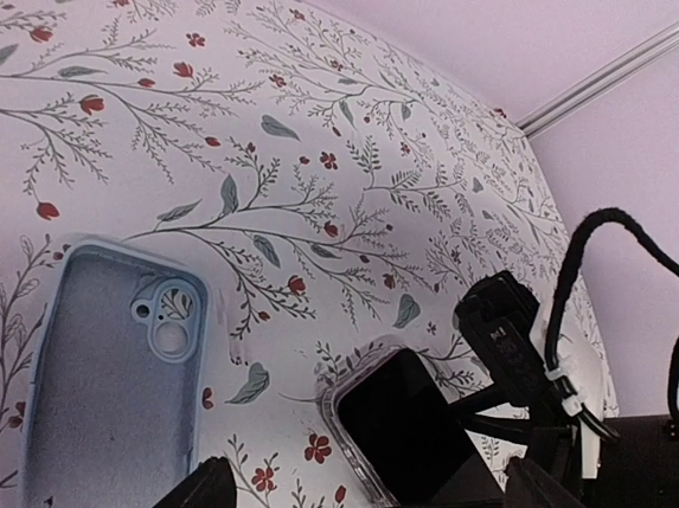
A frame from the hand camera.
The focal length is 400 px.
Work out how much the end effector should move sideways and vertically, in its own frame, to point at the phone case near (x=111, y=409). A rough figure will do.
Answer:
Left 4 inches and down 1 inch.
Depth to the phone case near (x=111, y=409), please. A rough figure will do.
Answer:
About 6 inches.
